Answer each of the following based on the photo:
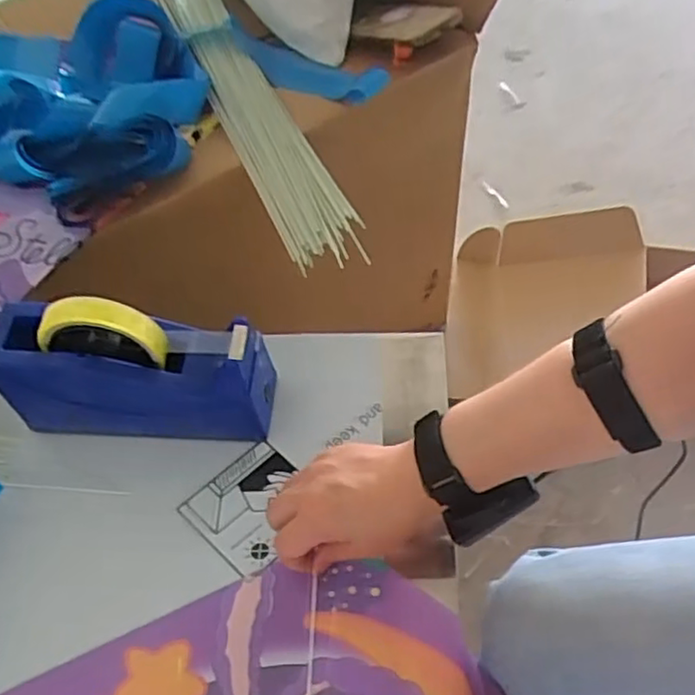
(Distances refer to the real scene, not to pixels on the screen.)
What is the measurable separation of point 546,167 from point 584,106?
21.7 cm

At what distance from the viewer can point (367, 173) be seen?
85.5cm

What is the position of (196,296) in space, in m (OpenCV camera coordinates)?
(-0.154, -0.047, 0.717)

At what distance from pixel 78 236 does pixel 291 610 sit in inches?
15.33

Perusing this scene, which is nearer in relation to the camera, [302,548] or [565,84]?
[302,548]

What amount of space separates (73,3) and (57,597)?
2.176ft

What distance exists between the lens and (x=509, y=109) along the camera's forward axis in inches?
57.57

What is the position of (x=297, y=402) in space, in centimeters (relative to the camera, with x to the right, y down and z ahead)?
(-4.4, 5.4, 61.0)

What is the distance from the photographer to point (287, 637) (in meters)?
0.469

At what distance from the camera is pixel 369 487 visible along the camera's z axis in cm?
44.3

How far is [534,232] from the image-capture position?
119.3 centimetres

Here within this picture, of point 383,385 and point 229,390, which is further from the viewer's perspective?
point 383,385

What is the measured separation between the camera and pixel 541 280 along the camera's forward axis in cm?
120.8

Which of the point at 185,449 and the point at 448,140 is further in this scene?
the point at 448,140

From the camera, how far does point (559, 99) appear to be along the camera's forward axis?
1.466m

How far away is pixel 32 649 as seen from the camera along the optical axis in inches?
18.77

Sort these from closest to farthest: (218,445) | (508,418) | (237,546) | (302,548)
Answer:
(508,418)
(302,548)
(237,546)
(218,445)

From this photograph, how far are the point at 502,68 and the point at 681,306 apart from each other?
1.303 m

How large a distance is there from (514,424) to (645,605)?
0.459 ft

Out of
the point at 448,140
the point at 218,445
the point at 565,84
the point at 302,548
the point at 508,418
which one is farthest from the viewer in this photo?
the point at 565,84

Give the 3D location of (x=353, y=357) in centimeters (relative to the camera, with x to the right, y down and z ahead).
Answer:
(0.7, 1.3, 61.1)

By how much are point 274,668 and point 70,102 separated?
594mm

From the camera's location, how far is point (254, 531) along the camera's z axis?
0.517 meters
